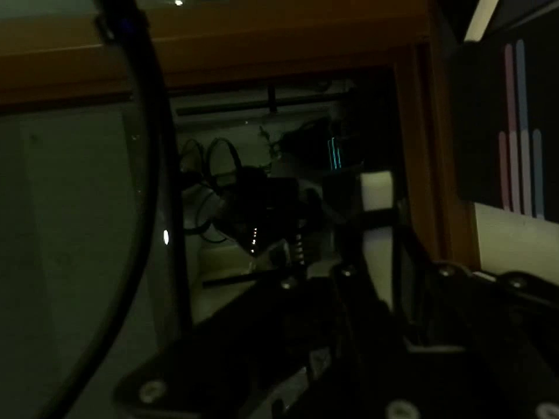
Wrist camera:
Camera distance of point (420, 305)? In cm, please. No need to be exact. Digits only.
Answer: 14
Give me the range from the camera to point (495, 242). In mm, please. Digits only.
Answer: 371
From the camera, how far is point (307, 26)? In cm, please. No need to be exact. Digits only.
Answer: 36
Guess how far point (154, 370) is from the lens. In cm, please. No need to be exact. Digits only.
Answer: 9
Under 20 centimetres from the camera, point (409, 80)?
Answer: no
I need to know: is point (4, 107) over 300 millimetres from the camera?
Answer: yes
